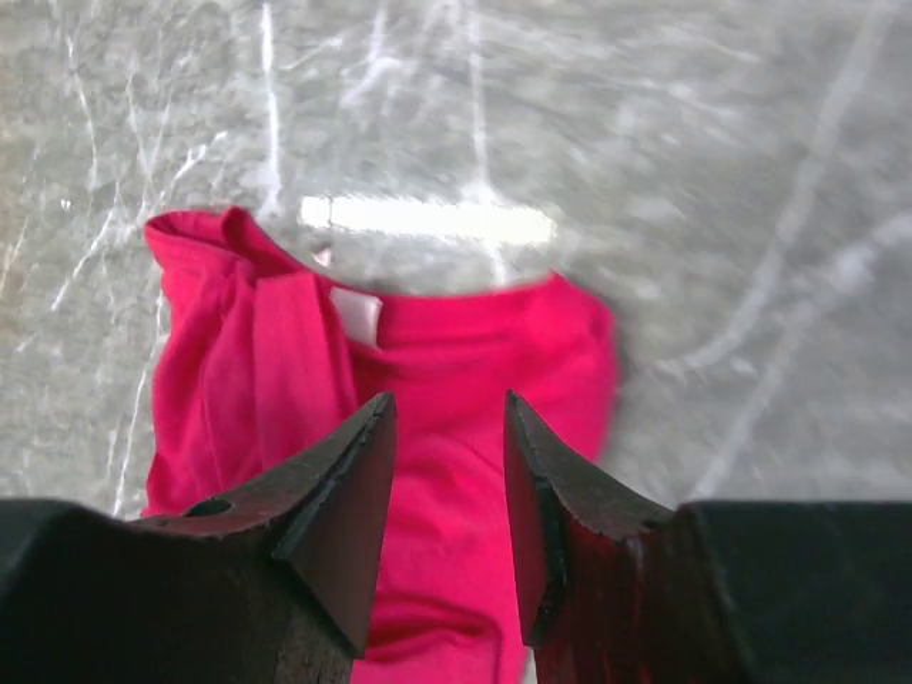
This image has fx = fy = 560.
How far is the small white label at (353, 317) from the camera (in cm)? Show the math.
Physical size ~ 2.2 cm
Edges: (351, 338), (356, 293)
Size in pixels = sqrt((356 - 351)**2 + (338 - 293)**2) = 45 px
Distance from the camera = focal length * physical size / size in pixels = 560 * 2.2 / 45 = 27.4 cm
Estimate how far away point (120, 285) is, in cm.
32.7
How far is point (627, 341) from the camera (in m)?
0.25
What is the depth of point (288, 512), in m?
0.07
